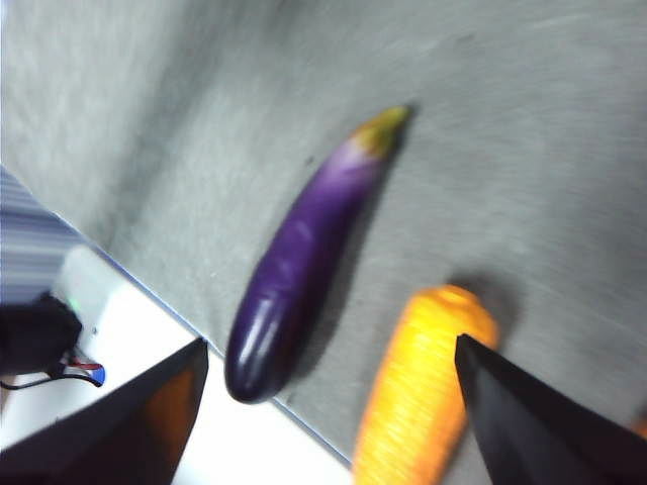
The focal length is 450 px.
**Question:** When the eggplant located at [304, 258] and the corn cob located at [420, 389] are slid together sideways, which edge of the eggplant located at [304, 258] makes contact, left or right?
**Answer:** right

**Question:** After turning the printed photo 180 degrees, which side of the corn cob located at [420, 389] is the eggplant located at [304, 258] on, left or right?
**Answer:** right

